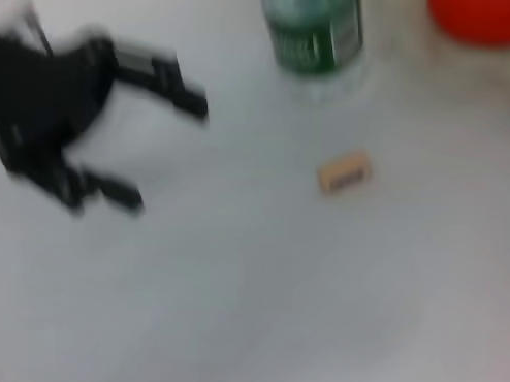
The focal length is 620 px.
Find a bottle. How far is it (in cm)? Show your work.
Pixel: (316, 35)
Endpoints: (274, 52), (362, 46)
Apparent span = √((362 − 274)² + (52 − 46)²) = 88 px
Real span ≈ 5.5 cm
Depth = focal length × real span / apparent span = 620 × 5.5 / 88 = 38.8 cm
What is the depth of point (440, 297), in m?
0.34
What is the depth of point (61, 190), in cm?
31.5
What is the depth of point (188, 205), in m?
0.40
